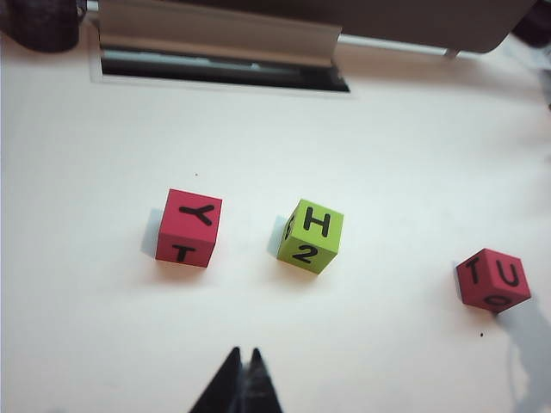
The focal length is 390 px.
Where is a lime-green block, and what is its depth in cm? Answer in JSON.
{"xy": [311, 238], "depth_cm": 38.6}
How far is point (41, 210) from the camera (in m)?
0.371
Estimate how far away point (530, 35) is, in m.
1.110
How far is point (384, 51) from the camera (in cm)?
77.7
